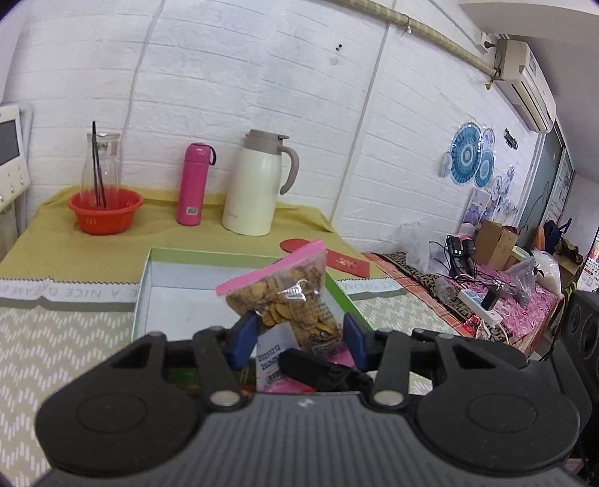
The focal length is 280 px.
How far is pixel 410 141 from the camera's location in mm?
944

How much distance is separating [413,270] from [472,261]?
1.409 feet

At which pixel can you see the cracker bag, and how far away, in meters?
(288, 300), 0.157 meters

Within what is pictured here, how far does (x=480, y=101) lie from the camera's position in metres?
1.031

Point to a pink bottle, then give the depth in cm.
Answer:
(194, 183), 60.6 cm

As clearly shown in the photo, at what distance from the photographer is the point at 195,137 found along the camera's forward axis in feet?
2.043

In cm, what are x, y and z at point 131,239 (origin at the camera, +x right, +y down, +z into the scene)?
(-36.1, -1.9, 48.7)

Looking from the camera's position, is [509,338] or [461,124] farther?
[461,124]

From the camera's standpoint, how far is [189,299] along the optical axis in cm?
38.9

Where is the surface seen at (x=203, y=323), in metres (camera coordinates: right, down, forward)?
(-0.145, 0.101, 0.355)

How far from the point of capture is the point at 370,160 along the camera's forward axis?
0.903 metres

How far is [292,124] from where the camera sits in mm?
728

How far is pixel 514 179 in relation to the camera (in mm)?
1512

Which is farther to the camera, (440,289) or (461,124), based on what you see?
(461,124)

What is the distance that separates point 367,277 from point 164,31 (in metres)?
0.785

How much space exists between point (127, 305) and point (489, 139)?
64.26 inches

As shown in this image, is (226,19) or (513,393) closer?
(513,393)

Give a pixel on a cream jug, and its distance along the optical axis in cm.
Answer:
(258, 183), 64.5 cm

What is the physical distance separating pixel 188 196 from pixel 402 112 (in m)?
0.760

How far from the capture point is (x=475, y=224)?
4.700ft

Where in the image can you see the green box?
[149, 270]
